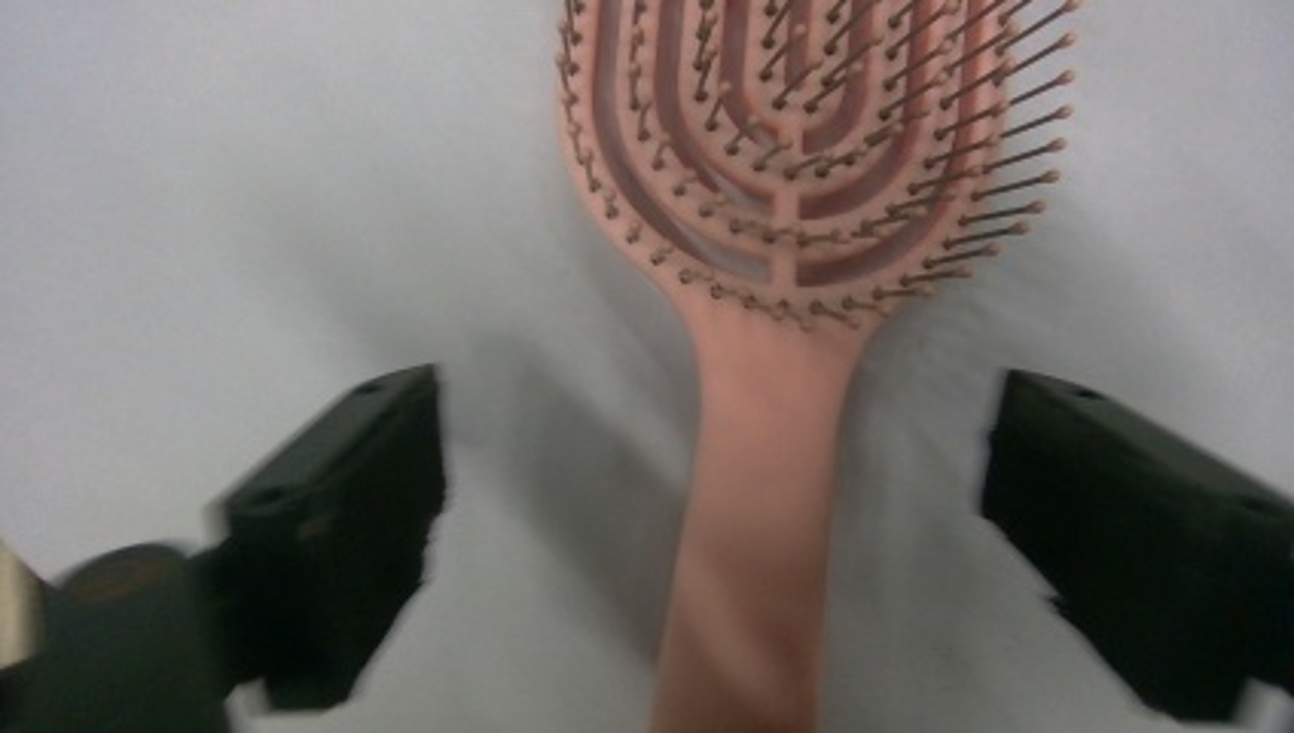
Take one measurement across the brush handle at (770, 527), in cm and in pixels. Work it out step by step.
True size ~ 2.1 cm
Opposite edges: (684, 519), (829, 533)
Size in the image = sqrt((829 - 684)**2 + (533 - 519)**2) = 146 px
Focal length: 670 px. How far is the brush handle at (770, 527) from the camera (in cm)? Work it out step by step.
Depth = focal length * true size / size in the image = 670 * 2.1 / 146 = 9.6 cm
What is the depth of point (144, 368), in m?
0.113
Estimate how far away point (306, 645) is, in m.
0.061
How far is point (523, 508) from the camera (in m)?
0.117
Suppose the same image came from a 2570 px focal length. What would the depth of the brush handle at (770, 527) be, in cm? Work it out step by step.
Depth = focal length * true size / size in the image = 2570 * 2.1 / 146 = 37.0 cm
